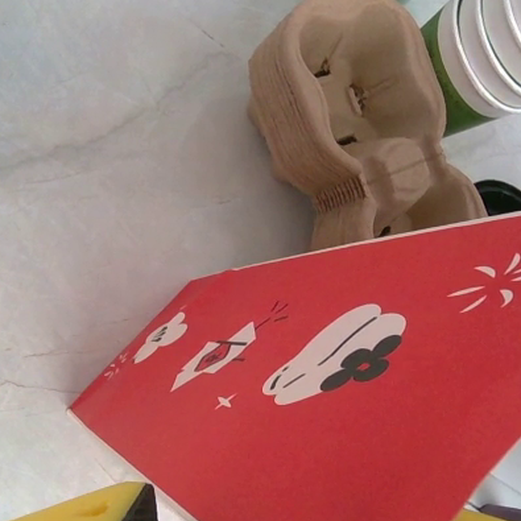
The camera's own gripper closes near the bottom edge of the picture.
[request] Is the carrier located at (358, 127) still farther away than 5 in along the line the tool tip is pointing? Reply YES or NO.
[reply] YES
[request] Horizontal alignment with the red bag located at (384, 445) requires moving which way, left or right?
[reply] right
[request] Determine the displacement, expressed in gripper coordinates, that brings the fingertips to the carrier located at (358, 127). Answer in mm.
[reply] 75 mm to the right, 33 mm up and 290 mm forward
